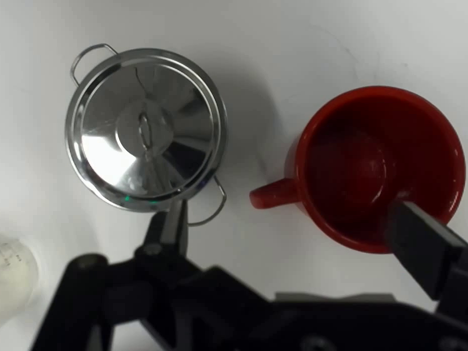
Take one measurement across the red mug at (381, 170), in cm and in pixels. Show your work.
Real size ≈ 8.8 cm
Edge pixels: (300, 136), (458, 203)
Size in the image = √((458 − 300)² + (203 − 136)²) = 172 px
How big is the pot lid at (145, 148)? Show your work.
Real size ≈ 9.7 cm
Edge pixels: (145, 49), (145, 210)
Size in the image = 210 − 49 = 161 px
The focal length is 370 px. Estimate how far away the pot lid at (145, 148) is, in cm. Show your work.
Distance = focal length × real size / size in the image = 370 × 9.7 / 161 = 22.3 cm
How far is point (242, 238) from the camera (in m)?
0.28
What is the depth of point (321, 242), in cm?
28.0
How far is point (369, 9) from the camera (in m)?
0.28
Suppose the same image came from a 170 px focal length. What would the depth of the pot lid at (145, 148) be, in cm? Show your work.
Distance = focal length × real size / size in the image = 170 × 9.7 / 161 = 10.2 cm
